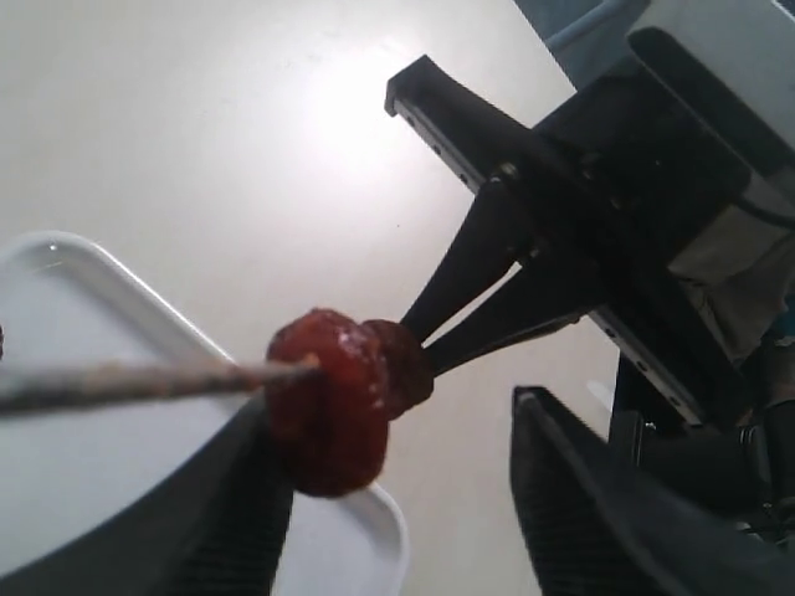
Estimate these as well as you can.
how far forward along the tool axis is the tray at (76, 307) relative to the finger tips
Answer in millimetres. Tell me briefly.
About 152 mm.

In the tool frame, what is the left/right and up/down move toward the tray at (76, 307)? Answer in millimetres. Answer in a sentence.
Shift 145 mm to the left and 41 mm down.

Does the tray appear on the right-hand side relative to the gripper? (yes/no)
no

